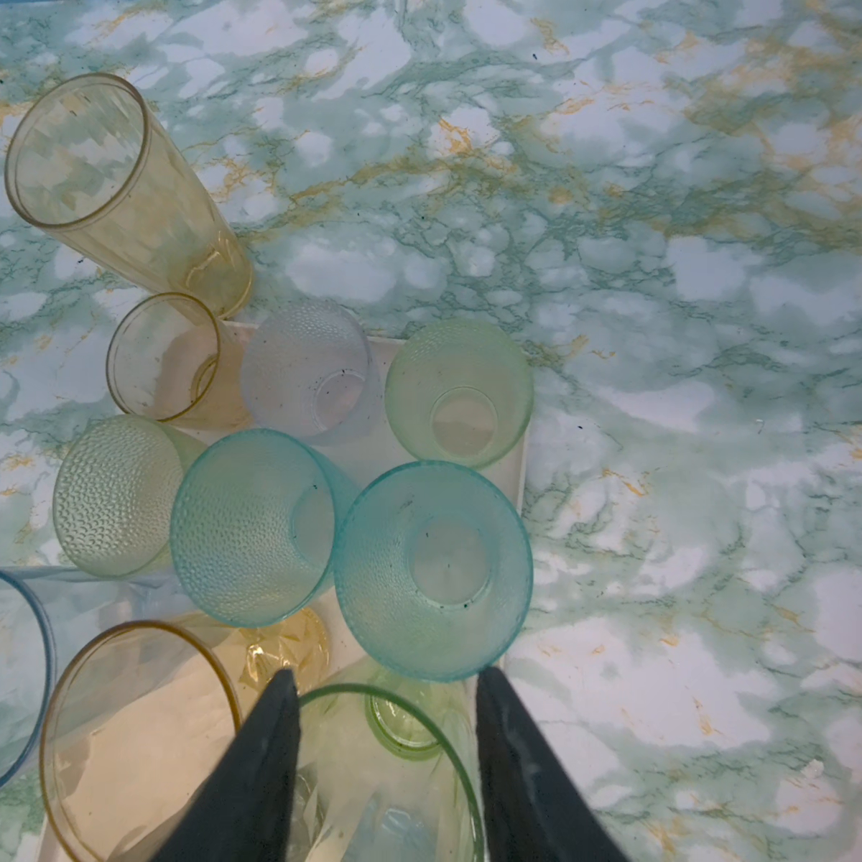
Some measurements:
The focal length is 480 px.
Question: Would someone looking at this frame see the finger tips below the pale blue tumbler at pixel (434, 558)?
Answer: Yes.

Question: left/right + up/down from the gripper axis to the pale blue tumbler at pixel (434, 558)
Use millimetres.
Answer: 22 mm right; 47 mm down.

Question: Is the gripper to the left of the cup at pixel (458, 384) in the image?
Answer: Yes.

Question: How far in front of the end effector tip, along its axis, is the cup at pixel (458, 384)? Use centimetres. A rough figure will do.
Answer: 16 cm.

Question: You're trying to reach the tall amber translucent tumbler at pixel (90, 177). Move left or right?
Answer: Left.

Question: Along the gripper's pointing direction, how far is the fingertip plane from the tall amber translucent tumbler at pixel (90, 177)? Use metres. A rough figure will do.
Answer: 0.25 m.

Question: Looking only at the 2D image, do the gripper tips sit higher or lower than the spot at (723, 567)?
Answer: Lower.

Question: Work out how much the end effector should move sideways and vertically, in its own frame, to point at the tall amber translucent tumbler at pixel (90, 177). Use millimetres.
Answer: 167 mm left; 78 mm up.

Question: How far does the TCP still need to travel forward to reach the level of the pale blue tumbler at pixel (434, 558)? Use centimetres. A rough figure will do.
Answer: 9 cm.

